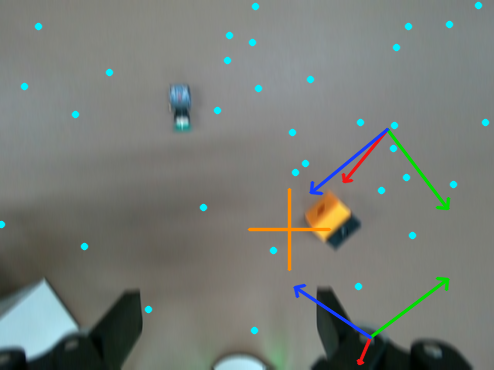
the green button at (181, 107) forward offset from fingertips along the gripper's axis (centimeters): 40.0
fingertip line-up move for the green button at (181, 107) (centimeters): left: 10.9, up: 15.8
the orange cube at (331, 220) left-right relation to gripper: right
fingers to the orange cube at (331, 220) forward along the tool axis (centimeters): 38.5
